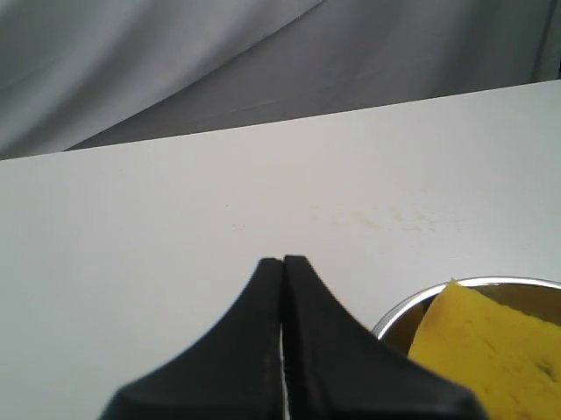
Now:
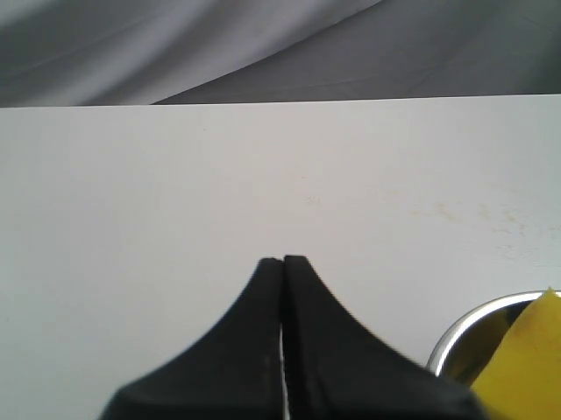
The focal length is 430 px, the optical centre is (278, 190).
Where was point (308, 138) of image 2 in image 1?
[229, 165]
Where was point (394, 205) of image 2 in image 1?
[316, 219]
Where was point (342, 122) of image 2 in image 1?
[260, 145]
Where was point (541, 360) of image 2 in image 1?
[451, 347]
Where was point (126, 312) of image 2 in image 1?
[50, 376]
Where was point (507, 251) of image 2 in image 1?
[420, 247]
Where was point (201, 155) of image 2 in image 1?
[119, 196]
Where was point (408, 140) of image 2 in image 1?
[323, 155]
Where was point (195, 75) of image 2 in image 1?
[110, 114]
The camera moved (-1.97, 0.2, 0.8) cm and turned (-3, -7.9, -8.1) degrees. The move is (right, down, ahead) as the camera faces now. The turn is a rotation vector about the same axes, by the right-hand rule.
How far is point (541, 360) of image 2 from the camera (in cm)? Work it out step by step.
Same point in image 1: (451, 347)
Lens distortion: small
Without the rotation = (451, 347) rotated by (3, 7.9, 8.1) degrees = (496, 359)
Disparity in x = 496 − 541 = -45 px
Pixels from centre = 496 − 278 = 218 px
Depth = (focal length × move right − pixels from centre × move ahead) ÷ disparity = (430 × (-1.97) − 218 × 0.8) ÷ (-45) = (-847.1 − 174.4) ÷ (-45) = -1021.5 ÷ (-45) = 22.7 cm
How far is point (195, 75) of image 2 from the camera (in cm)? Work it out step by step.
Same point in image 1: (110, 114)
Lens distortion: small
Without the rotation = (110, 114) rotated by (3, 7.9, 8.1) degrees = (187, 76)
Disparity in x = 187 − 195 = -8 px, too small to triangulate
Depth by eye ≈ 112.5 cm
